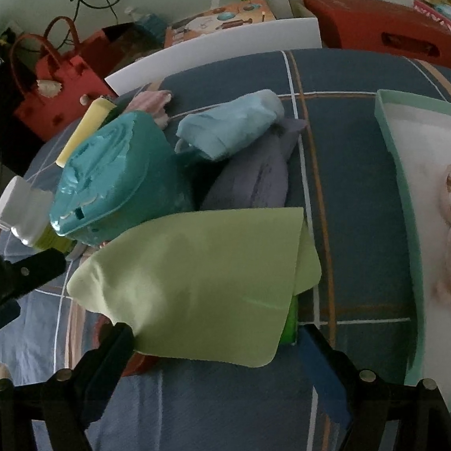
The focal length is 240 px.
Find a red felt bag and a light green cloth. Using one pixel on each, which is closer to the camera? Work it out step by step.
Red felt bag: pixel (45, 115), depth ≈ 42.2 cm
Light green cloth: pixel (207, 284), depth ≈ 11.9 cm
Compare the depths: 11.9 < 42.2
Closer: light green cloth
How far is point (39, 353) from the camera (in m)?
0.204
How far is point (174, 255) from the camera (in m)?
0.124
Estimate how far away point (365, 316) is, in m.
0.119
